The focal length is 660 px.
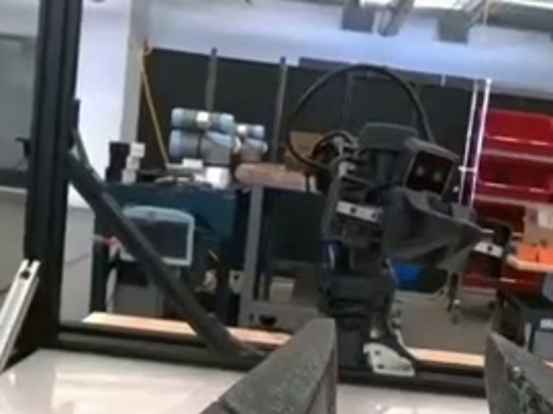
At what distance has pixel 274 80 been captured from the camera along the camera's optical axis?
3701 mm

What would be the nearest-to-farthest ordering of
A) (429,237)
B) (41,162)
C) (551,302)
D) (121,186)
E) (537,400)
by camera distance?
(537,400)
(429,237)
(41,162)
(121,186)
(551,302)

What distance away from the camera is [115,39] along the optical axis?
4.511m

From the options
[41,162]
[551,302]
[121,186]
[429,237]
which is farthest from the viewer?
[551,302]

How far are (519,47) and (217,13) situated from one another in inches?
83.80

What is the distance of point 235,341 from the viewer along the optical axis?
0.755m

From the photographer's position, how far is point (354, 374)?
2.428ft

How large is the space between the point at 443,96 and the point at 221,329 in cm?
372.7

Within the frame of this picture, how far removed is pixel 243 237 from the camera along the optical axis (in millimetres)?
2901

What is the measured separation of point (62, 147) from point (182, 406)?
299mm

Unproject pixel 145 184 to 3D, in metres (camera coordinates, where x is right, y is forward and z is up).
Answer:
(-0.498, 2.621, 0.084)

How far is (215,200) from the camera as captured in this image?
264.9cm

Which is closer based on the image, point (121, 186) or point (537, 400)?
point (537, 400)

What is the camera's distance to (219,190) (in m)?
2.646

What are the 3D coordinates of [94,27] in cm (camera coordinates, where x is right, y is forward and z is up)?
(-118.0, 450.7, 117.4)

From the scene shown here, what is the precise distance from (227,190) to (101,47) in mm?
2302

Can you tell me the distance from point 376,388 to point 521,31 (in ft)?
14.339

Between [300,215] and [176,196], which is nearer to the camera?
[176,196]

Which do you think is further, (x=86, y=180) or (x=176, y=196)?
(x=176, y=196)

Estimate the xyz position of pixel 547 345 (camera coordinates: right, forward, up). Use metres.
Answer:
(1.136, 2.659, -0.581)

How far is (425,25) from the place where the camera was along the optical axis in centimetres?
460.4

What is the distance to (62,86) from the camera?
2.365 feet

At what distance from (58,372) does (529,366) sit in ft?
2.231
